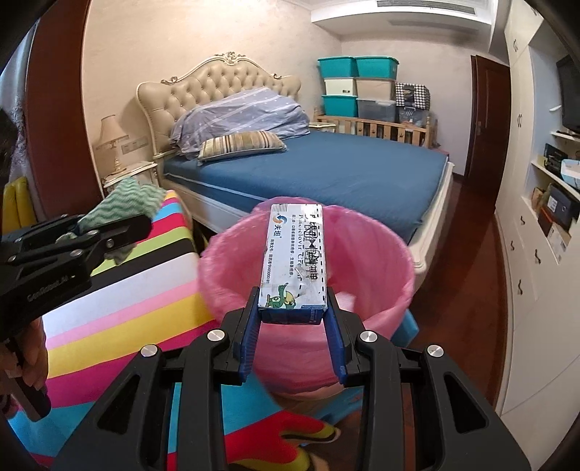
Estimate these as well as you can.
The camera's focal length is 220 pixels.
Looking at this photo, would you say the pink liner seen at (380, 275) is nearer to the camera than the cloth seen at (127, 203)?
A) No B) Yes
A
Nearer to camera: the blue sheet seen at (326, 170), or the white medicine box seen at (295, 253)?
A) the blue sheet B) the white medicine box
B
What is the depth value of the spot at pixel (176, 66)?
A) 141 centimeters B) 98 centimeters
A
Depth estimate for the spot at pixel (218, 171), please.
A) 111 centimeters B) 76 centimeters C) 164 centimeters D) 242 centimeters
A
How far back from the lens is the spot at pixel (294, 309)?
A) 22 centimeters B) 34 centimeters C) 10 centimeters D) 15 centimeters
C
